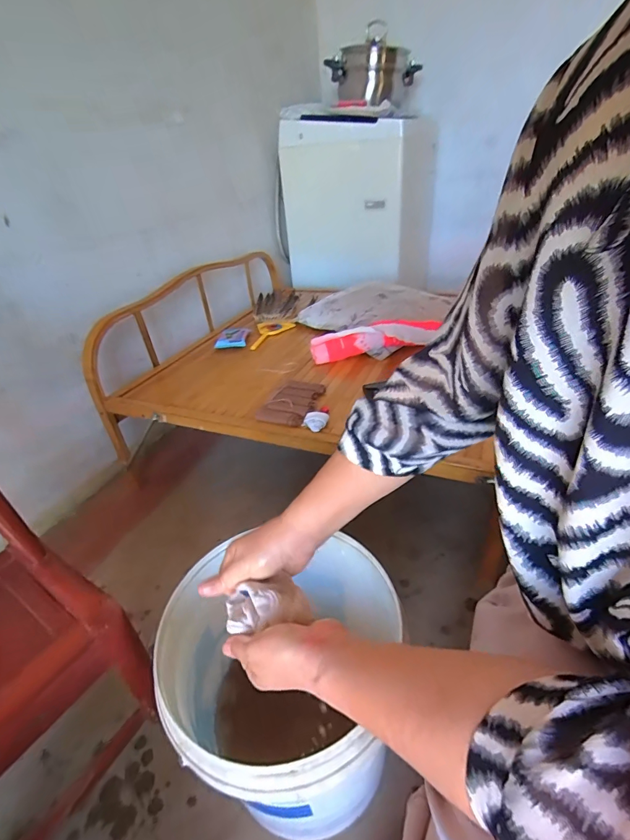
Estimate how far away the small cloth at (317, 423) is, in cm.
84.1
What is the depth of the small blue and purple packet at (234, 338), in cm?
129.9
